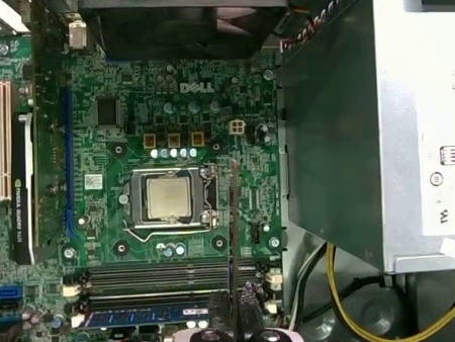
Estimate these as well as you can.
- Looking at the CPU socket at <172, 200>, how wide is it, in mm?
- Around 48 mm
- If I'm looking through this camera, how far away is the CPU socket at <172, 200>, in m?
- Around 0.304 m
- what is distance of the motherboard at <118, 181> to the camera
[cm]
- Around 30.6 cm
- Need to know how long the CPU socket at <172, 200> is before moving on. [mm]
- Around 69 mm
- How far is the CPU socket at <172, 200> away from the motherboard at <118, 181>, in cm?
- Around 4.4 cm
